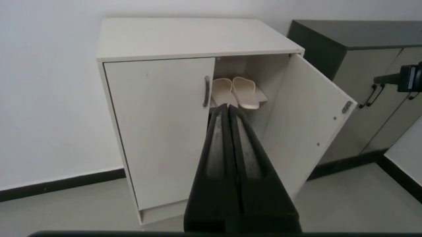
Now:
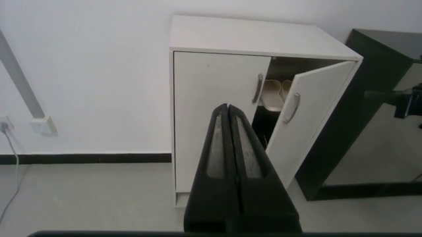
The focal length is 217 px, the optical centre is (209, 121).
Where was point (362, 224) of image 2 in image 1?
[324, 202]
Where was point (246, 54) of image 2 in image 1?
[187, 57]
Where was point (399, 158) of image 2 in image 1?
[347, 137]
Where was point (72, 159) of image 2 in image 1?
[7, 195]
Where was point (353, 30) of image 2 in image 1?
[293, 21]
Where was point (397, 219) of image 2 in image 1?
[351, 190]
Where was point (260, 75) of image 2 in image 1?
[207, 77]
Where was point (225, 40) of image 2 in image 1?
[163, 43]
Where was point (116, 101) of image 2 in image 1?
[52, 121]
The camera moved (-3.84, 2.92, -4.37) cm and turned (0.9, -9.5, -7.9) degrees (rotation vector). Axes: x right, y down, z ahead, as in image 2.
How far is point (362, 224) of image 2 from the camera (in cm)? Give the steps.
In image 1: (324, 202)
Lens distortion: small
Without the rotation = (324, 202) rotated by (-0.9, 9.5, 7.9) degrees = (361, 234)
Parallax in y = 234 - 224 = 10 px
Pixels from centre = 234 - 121 = 113 px
Depth = (focal length · move down - pixels from centre · move ahead) / parallax = (217 · 2.92 - 113 · (-4.37)) / 10 = (633.64 - (-493.81)) / 10 = 1127.45 / 10 = 112.7 cm
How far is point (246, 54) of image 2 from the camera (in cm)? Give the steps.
In image 1: (187, 57)
Lens distortion: small
Without the rotation = (187, 57) rotated by (-0.9, 9.5, 7.9) degrees = (232, 61)
Parallax in x = 232 - 246 = -14 px
Pixels from centre = 232 - 209 = 23 px
Depth = (focal length · move right - pixels from centre · move ahead) / parallax = (217 · (-3.84) - 23 · (-4.37)) / (-14) = (-833.28 - (-100.51)) / (-14) = -732.77 / (-14) = 52.3 cm
